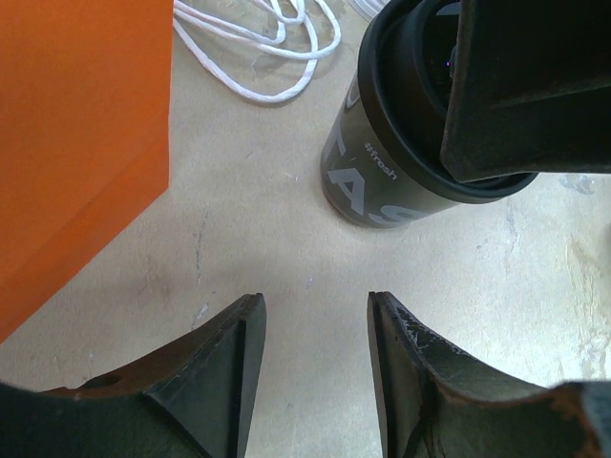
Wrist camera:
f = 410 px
### Checking: how far is point (78, 282) from my camera right now?
approx. 18.8 centimeters

### Find the depth of point (198, 401).
approx. 8.1 centimeters

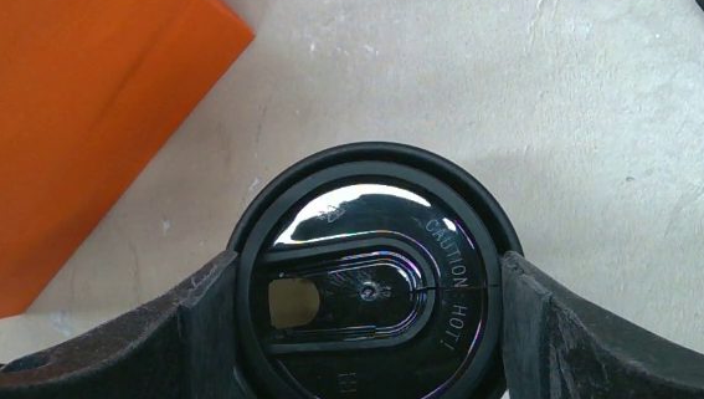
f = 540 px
### Checking: how far is point (325, 143) from my camera right now?
approx. 26.1 centimeters

### Find the depth of point (383, 279).
approx. 14.3 centimeters

